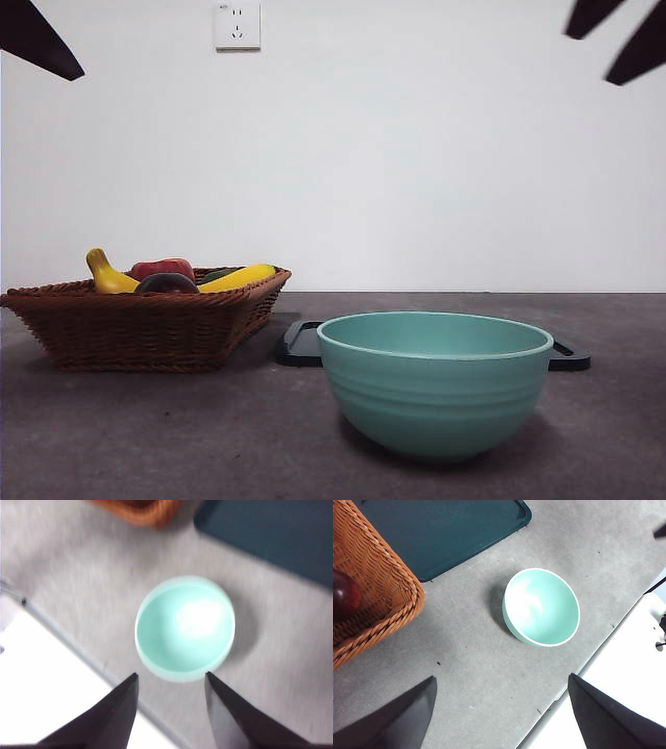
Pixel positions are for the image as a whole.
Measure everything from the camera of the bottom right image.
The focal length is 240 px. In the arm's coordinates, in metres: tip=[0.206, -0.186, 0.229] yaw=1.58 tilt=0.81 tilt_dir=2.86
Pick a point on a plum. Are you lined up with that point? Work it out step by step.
Plum: at (343, 595)
Where the gripper would land, going straight down: (458, 708)
Offset right in the picture ≈ -0.134 m
Offset up in the picture ≈ 0.105 m
Picture right, in the arm's axes = (cos(yaw), sin(yaw)) = (cos(1.58), sin(1.58)) = (-0.009, 1.000)
Picture up, in the arm's axes = (-sin(yaw), cos(yaw)) = (-1.000, -0.009)
Move = offset right × picture right + offset up × picture up = -0.134 × (-0.009, 1.000) + 0.105 × (-1.000, -0.009) = (-0.104, -0.135) m
New position = tip + move = (0.206, -0.186) + (-0.104, -0.135) = (0.102, -0.321) m
Distance to move = √((-0.104)² + (-0.135)²) = 0.170 m
Lined up (within 0.02 m)? 0.170 ≥ 0.02, so no
